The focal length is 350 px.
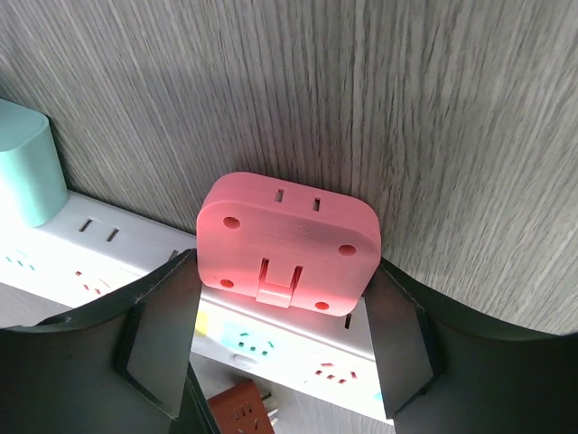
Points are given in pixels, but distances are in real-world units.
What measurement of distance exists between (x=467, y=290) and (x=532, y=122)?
0.080 m

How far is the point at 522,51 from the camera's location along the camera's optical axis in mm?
80

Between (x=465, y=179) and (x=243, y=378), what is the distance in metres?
0.288

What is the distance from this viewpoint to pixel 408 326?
0.093m

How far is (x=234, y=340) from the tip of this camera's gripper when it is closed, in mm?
56

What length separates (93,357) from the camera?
0.064 meters

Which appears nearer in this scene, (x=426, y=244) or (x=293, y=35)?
(x=293, y=35)

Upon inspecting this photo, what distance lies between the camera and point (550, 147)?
95mm

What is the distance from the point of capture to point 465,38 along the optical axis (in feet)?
0.267

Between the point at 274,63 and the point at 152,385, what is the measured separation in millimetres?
93

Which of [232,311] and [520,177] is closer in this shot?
[520,177]

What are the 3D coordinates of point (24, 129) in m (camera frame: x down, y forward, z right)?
(-0.032, 0.131, -0.099)

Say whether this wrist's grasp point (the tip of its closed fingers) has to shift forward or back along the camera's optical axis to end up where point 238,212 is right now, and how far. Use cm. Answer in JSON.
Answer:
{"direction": "back", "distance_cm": 3.4}

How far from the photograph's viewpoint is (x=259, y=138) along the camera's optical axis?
4.68 inches

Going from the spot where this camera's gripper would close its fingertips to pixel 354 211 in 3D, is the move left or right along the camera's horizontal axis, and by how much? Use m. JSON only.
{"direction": "right", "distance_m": 0.024}

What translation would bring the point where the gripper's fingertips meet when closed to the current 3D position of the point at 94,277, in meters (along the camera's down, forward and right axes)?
(0.010, 0.013, -0.088)

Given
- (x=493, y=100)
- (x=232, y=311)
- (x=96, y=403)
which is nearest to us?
(x=96, y=403)

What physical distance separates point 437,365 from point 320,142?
7.1cm

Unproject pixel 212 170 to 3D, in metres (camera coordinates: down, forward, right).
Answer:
(-0.018, 0.136, -0.030)

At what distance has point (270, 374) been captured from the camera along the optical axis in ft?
0.649

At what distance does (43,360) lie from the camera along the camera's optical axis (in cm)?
5.2

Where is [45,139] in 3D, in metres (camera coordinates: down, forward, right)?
(-0.030, 0.137, -0.096)

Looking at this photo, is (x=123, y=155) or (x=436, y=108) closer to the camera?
(x=436, y=108)

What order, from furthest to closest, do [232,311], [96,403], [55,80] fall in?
[232,311], [55,80], [96,403]

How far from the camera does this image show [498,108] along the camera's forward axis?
0.298 ft

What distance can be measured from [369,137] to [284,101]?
28 millimetres

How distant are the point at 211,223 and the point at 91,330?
0.060 m
